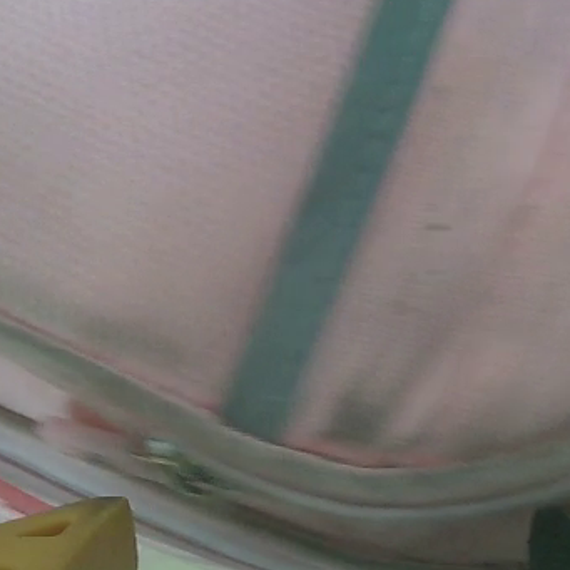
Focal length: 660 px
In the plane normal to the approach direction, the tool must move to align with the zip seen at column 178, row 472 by 2.5 cm to the left and 0.1 cm up.
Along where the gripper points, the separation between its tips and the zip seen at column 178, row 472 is 1.0 cm.
